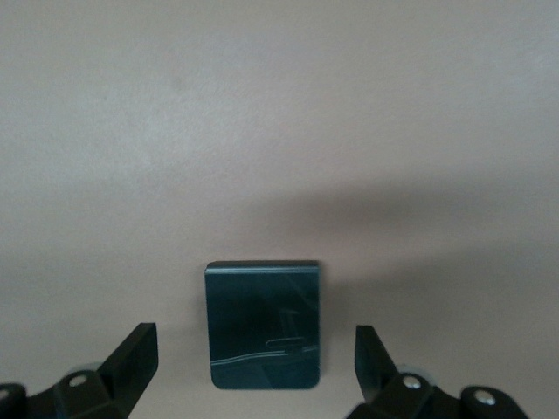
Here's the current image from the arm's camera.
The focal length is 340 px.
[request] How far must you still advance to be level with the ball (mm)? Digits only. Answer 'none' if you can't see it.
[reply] none
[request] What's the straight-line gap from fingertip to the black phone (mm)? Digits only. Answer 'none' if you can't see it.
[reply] 45
